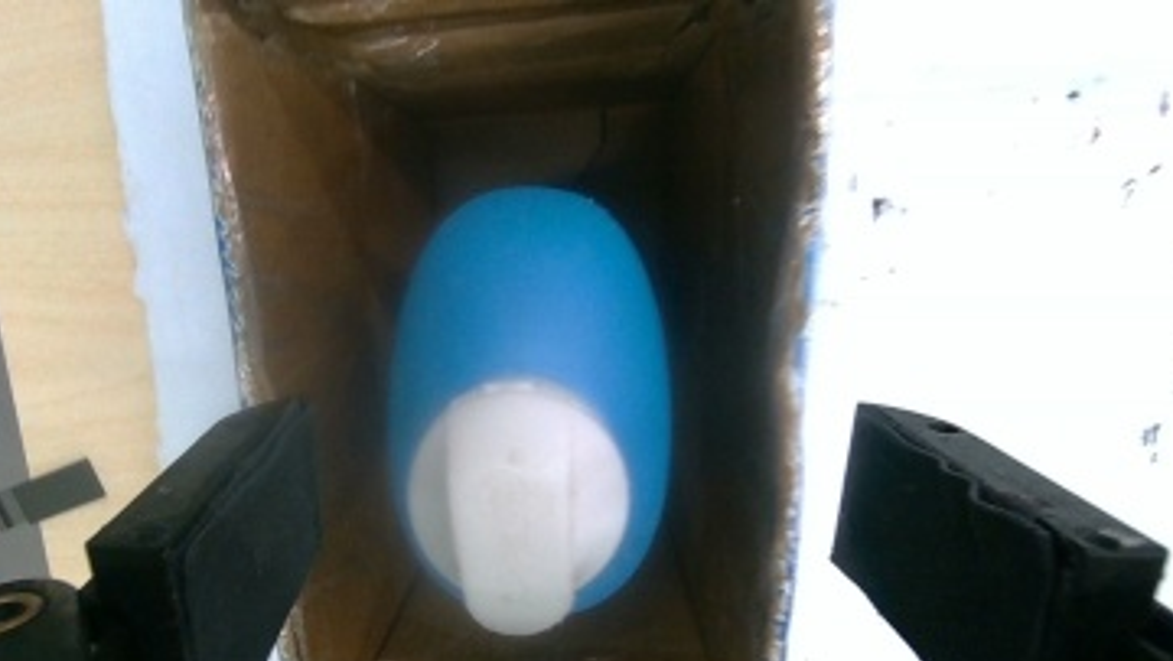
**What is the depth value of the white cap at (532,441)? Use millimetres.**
98 mm or so.

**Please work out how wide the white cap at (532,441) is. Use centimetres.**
Maybe 3.2 cm.

